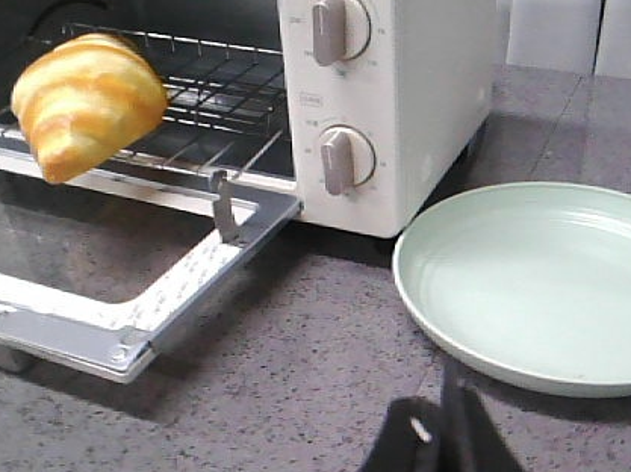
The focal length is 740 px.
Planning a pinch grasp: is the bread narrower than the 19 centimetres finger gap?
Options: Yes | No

Yes

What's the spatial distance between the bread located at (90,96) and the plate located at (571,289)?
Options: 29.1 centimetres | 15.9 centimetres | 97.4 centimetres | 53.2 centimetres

29.1 centimetres

